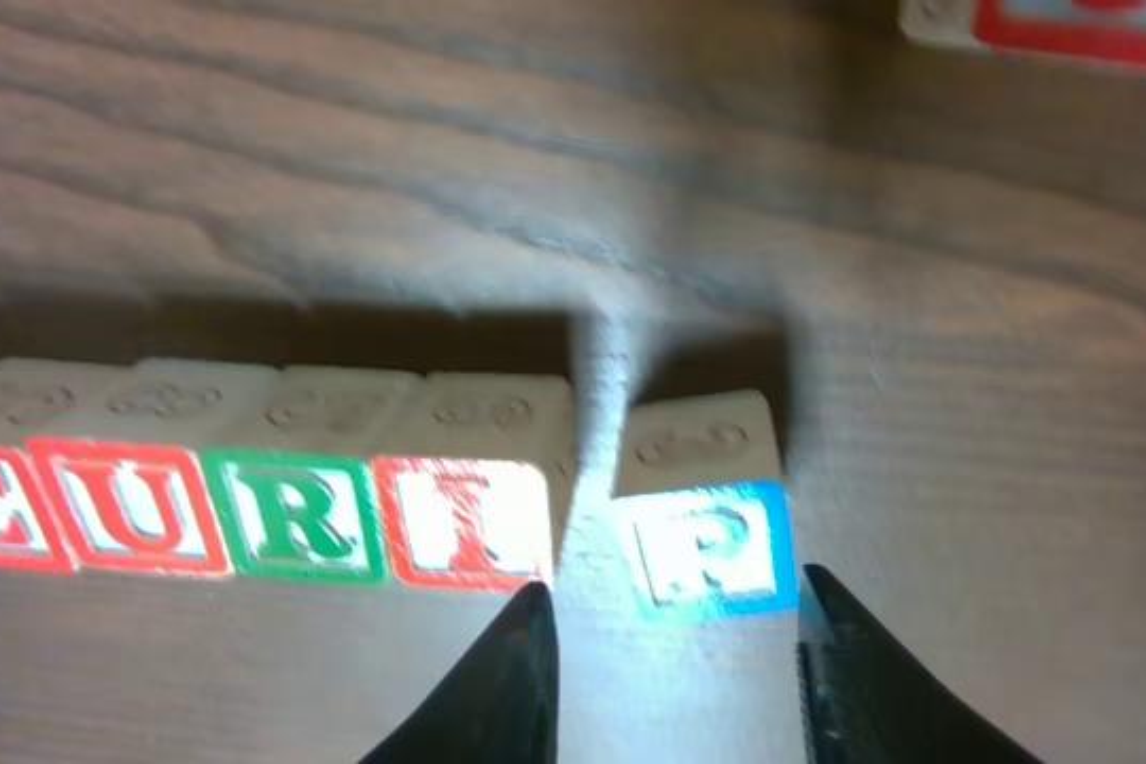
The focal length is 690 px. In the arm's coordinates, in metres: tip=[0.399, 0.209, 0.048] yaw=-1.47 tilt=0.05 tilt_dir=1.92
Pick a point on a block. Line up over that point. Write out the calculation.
Block: at (699, 506)
Going straight down, the gripper lands at: (664, 516)
Gap right in the image ~ 0.005 m
Gap up in the image ~ 0.002 m
Image right, in the arm's axes = (cos(yaw), sin(yaw)) = (cos(-1.47), sin(-1.47)) = (0.101, -0.995)
Image up, in the arm's axes = (-sin(yaw), cos(yaw)) = (0.995, 0.101)
Move = gap right * image right + gap up * image up = 0.005 * (0.101, -0.995) + 0.002 * (0.995, 0.101) = (0.002, -0.005) m
Goal = tip + move = (0.399, 0.209) + (0.002, -0.005) = (0.401, 0.204) m
Length of the move = sqrt(0.002**2 + (-0.005)**2) = 0.005 m
Lined up to begin with (within 0.02 m)? 0.005 < 0.02, so yes
